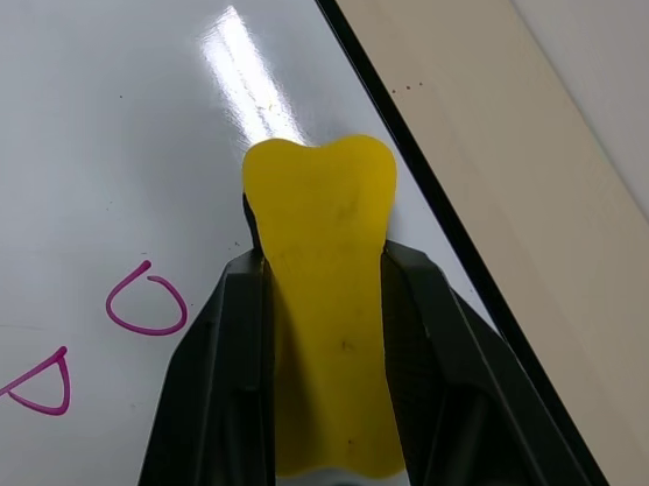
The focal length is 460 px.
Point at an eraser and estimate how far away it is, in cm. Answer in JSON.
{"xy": [323, 291], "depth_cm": 9.1}
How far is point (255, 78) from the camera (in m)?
0.12
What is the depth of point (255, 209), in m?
0.09
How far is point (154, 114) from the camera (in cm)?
12.5
